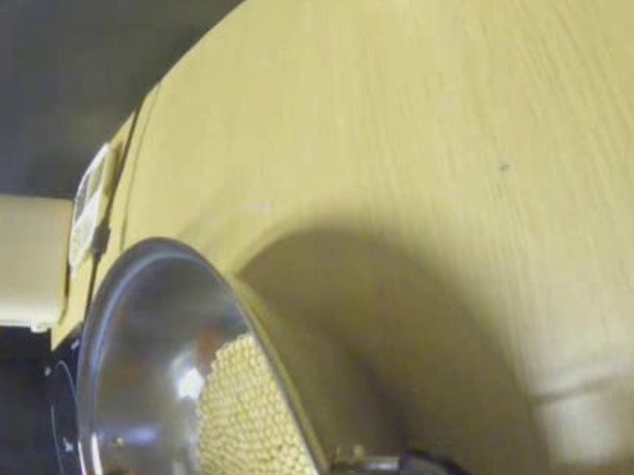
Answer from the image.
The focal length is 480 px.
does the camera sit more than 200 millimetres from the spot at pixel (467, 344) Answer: no
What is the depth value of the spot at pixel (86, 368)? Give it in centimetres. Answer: 29.0 centimetres
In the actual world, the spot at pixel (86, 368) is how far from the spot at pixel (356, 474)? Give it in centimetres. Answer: 24.8 centimetres
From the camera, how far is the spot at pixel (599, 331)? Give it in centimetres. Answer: 13.1 centimetres
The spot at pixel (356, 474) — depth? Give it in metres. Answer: 0.112 metres
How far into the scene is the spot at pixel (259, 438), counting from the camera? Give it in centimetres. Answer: 24.2 centimetres
